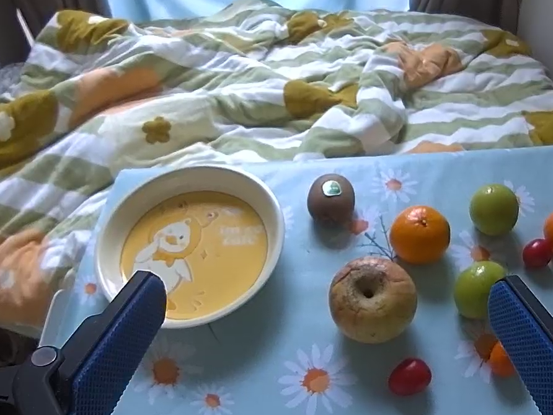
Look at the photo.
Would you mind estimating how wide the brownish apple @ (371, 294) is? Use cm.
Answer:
7.0 cm wide.
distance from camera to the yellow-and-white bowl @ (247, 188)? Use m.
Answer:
Somewhere near 0.412 m.
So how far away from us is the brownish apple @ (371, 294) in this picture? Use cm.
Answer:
Looks like 29.1 cm.
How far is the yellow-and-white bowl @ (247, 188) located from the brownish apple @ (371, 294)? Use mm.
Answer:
They're about 190 mm apart.
